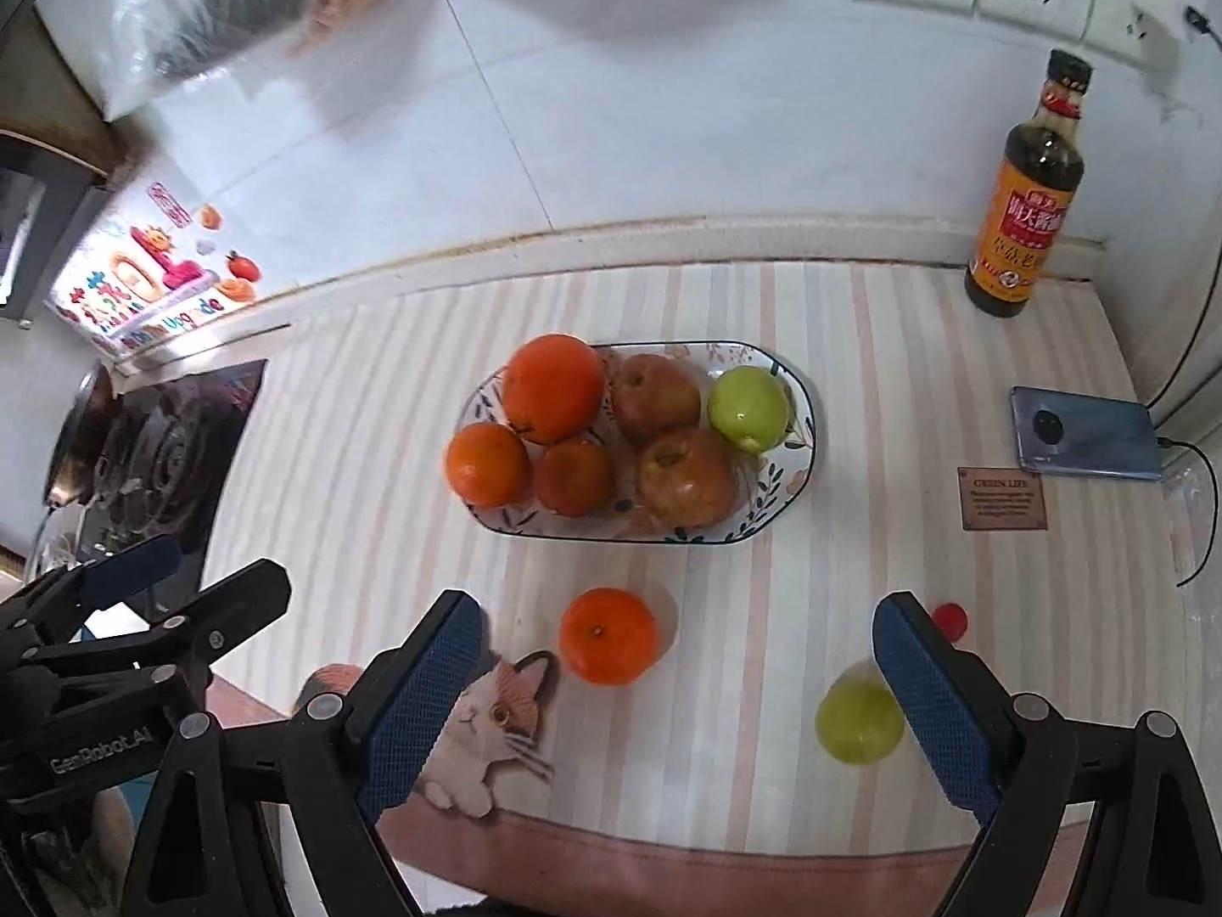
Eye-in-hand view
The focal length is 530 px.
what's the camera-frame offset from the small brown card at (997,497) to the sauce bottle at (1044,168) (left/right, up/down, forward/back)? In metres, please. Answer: 0.017 m right, 0.228 m up, 0.078 m back
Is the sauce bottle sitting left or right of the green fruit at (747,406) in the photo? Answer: right
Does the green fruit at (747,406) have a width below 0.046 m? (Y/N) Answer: N
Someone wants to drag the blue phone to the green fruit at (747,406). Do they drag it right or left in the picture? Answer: left
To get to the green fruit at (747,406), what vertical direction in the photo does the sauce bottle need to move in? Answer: down
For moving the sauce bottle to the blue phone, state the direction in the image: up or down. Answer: down
